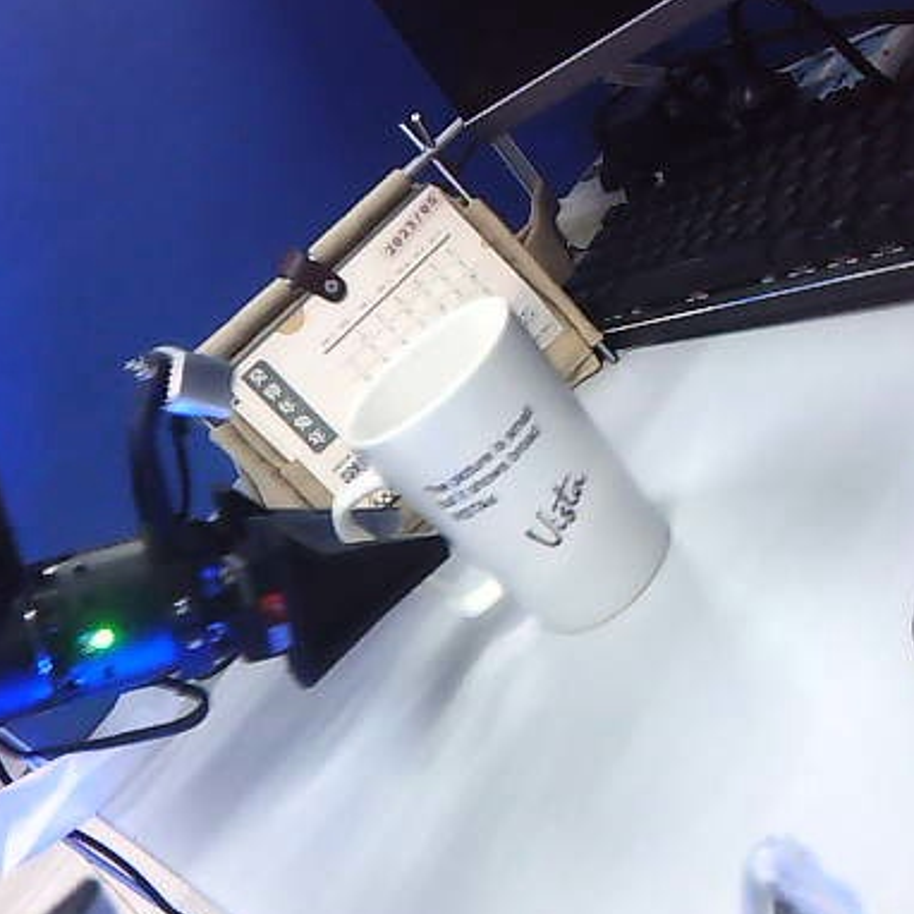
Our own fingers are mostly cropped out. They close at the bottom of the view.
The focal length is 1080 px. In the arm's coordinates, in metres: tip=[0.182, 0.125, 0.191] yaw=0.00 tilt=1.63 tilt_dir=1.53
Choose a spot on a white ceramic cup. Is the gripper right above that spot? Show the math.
White ceramic cup: pixel (520, 494)
Going straight down, the gripper lands: below the image
Gap right in the image ≈ -0.071 m
Gap up in the image ≈ 0.288 m
Image right, in the arm's axes = (cos(yaw), sin(yaw)) = (cos(0.00), sin(0.00)) = (1.000, 0.000)
Image up, in the arm's axes = (-sin(yaw), cos(yaw)) = (0.000, 1.000)
Move = gap right × image right + gap up × image up = -0.071 × (1.000, 0.000) + 0.288 × (0.000, 1.000) = (-0.071, 0.288) m
New position = tip + move = (0.182, 0.125) + (-0.071, 0.288) = (0.111, 0.413) m
Length of the move = √((-0.071)² + 0.288²) = 0.297 m
Lined up (within 0.02 m)? 0.297 ≥ 0.02, so no
